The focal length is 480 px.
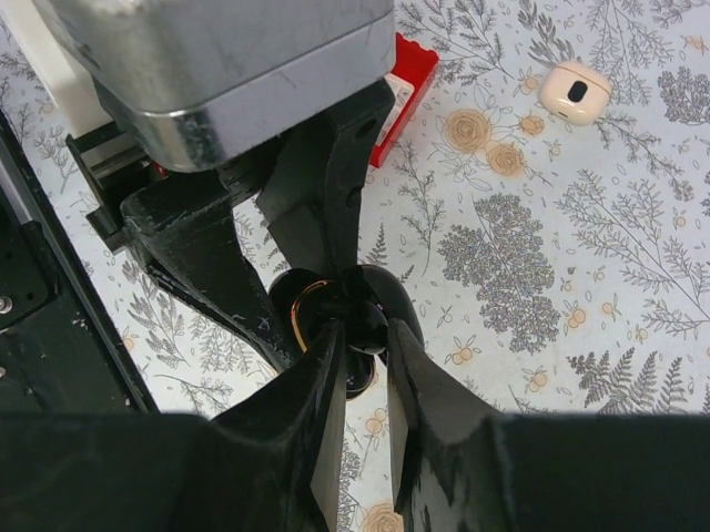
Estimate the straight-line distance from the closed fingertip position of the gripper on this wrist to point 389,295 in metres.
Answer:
0.018

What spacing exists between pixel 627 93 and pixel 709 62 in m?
0.079

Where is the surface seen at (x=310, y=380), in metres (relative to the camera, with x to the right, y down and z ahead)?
(-0.009, 0.022, 0.094)

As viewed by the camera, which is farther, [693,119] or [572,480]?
[693,119]

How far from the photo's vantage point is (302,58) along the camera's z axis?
0.209 ft

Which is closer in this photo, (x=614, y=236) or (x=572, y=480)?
(x=572, y=480)

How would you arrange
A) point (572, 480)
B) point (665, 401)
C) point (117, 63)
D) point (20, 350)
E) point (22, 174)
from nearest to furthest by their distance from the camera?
point (572, 480), point (117, 63), point (665, 401), point (20, 350), point (22, 174)

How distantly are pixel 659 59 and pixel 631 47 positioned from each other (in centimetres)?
2.6

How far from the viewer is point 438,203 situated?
39.7 cm

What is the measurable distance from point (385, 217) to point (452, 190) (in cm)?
6.0

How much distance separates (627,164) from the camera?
1.296 ft

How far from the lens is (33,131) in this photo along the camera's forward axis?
1.394 ft

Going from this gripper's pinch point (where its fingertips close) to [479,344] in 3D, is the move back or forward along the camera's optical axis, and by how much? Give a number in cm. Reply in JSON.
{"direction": "forward", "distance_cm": 22.9}

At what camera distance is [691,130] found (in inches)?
15.64

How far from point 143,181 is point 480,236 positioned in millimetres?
312

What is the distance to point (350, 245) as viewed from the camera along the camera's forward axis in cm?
17.1

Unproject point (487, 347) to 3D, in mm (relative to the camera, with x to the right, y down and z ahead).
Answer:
(105, 65, 377)

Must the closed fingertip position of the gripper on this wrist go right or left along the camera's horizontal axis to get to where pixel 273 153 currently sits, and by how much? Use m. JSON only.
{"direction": "left", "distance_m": 0.029}

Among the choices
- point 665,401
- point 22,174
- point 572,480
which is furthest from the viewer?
point 22,174

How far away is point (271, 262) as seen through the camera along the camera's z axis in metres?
0.396

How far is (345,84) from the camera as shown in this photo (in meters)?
0.071

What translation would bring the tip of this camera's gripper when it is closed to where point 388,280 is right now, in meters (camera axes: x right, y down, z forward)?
(0.008, -0.015, 0.015)

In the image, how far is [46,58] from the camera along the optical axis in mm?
80

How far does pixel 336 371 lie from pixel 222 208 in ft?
0.149

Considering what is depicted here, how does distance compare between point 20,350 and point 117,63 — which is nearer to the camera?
point 117,63

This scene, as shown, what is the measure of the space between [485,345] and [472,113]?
0.643ft

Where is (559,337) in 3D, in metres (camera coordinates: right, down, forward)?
(0.163, 0.057, 0.376)
